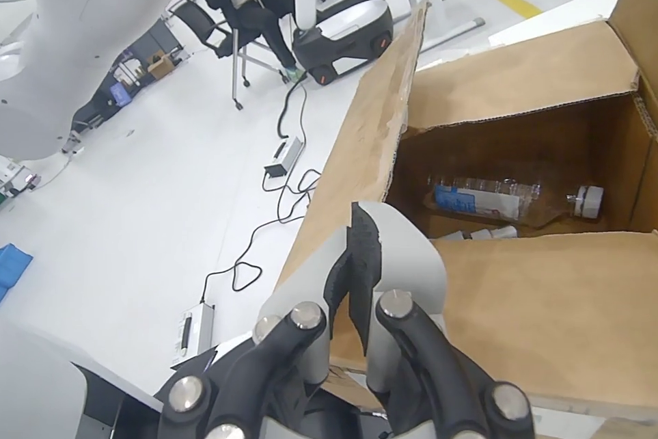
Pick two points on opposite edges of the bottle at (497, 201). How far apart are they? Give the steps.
True span ≈ 16.2 cm
Opposite edges: (431, 196), (599, 209)
Span in pixels = sqrt((599 - 431)^2 + (209 - 196)^2) = 169 px
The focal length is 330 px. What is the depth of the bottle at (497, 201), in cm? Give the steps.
Distance from the camera = focal length * true span / span in pixels = 330 * 16.2 / 169 = 31.6 cm
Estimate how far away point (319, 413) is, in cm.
69.1
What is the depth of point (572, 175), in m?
0.317
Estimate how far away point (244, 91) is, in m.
3.021
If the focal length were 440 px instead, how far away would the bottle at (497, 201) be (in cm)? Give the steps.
Distance from the camera = focal length * true span / span in pixels = 440 * 16.2 / 169 = 42.2 cm
